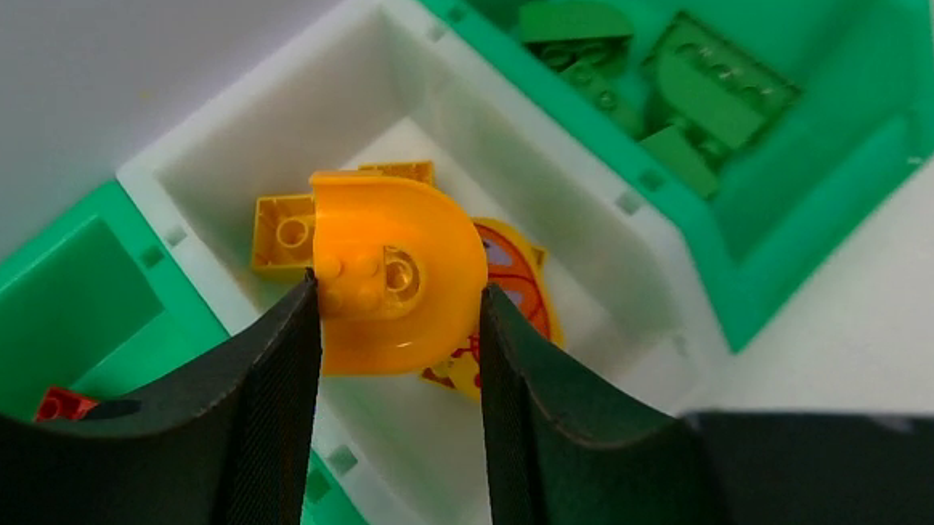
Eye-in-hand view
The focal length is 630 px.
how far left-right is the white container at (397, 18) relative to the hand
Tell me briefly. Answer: 0.6 cm to the left.
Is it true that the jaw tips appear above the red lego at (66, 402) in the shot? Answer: Yes.
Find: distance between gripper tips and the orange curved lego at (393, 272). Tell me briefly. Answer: approx 0.5 cm
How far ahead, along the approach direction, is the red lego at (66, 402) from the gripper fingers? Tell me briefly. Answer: Approximately 1.7 cm.
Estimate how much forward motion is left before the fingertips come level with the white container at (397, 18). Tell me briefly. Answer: Around 11.6 cm forward.
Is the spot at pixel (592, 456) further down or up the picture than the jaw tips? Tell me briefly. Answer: The spot at pixel (592, 456) is further down in the picture.
